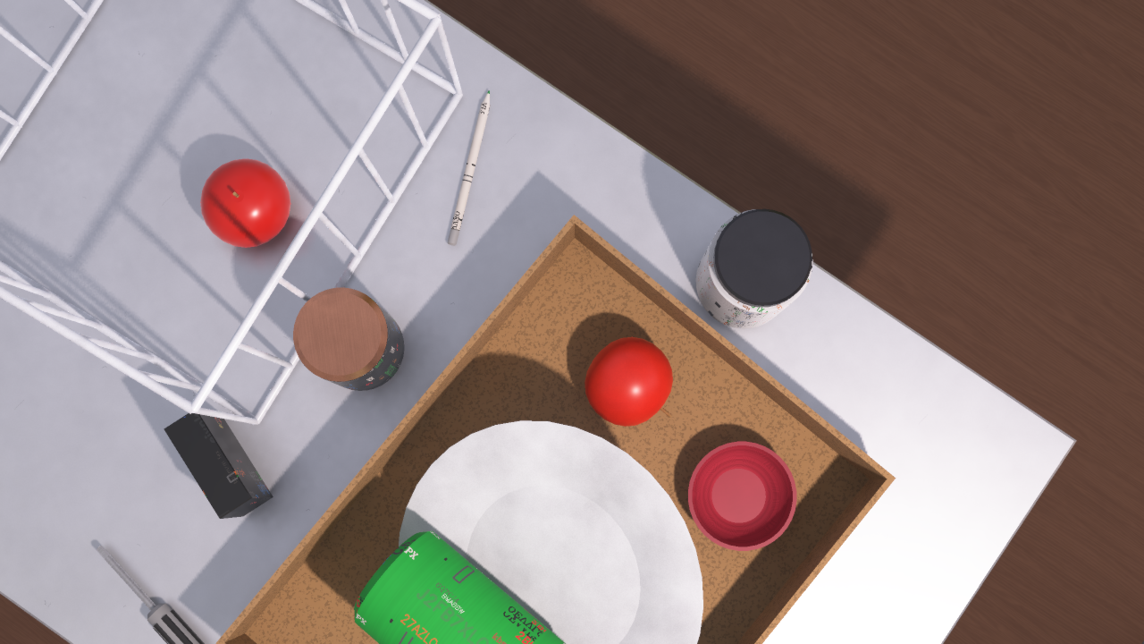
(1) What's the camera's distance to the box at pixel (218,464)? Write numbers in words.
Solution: one hundred seventeen centimetres
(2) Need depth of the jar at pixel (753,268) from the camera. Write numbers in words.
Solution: one hundred twelve centimetres
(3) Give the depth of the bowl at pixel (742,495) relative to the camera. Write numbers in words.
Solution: one hundred twenty-four centimetres
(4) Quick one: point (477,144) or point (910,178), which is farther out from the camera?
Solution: point (910,178)
